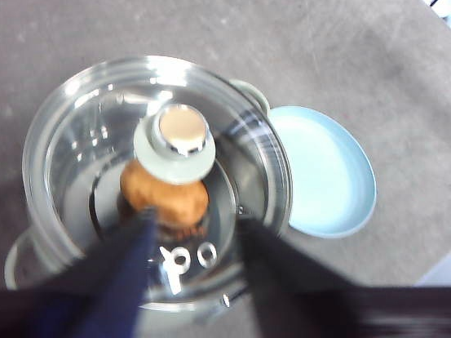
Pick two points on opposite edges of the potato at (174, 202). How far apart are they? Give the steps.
Real size ~ 8.9 cm
Endpoints: (120, 185), (205, 212)
Size in the image = sqrt((205 - 120)**2 + (212 - 185)**2) = 89 px
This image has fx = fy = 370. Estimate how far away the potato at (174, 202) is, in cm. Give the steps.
Distance = focal length * real size / size in the image = 370 * 8.9 / 89 = 37.0 cm
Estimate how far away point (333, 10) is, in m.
0.775
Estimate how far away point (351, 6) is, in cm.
79.9
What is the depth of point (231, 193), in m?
0.409
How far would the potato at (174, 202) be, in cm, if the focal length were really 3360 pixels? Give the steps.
Distance = focal length * real size / size in the image = 3360 * 8.9 / 89 = 336.0 cm
